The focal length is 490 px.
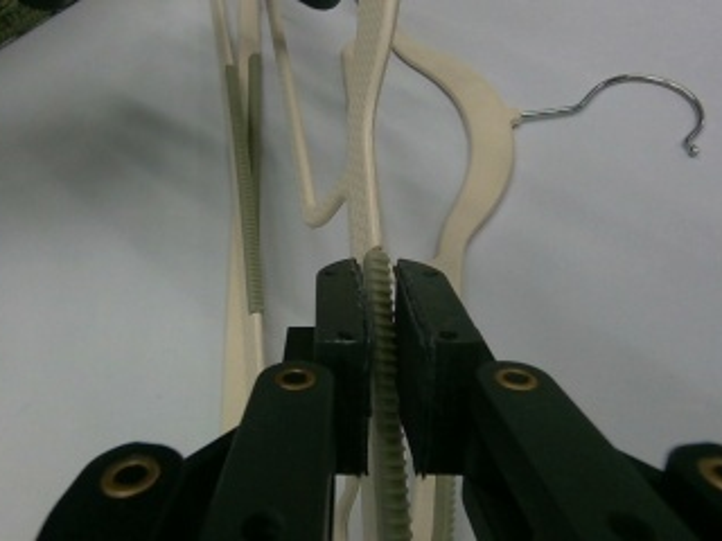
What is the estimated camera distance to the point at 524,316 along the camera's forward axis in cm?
17.9

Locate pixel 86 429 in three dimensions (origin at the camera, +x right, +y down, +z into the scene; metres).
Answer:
(-0.099, 0.057, 0.171)

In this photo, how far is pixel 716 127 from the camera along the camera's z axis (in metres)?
0.22

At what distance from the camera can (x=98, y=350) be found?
0.19 metres

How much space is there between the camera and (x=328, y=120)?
0.24 meters

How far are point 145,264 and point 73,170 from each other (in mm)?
81

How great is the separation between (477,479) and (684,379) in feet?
0.42

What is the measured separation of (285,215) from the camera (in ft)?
0.70

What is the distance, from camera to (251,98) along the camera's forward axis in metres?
0.25

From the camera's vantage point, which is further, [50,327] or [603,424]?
[50,327]

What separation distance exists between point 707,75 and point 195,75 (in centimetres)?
25.6

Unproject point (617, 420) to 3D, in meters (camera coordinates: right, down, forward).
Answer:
(0.081, 0.047, 0.159)

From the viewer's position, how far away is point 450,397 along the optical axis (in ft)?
0.24

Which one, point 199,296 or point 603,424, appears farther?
point 199,296

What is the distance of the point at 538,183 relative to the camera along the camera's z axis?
21.0cm

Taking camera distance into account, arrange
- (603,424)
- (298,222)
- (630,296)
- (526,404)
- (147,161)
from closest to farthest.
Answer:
1. (526,404)
2. (603,424)
3. (630,296)
4. (298,222)
5. (147,161)

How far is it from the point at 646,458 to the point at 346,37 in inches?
9.62
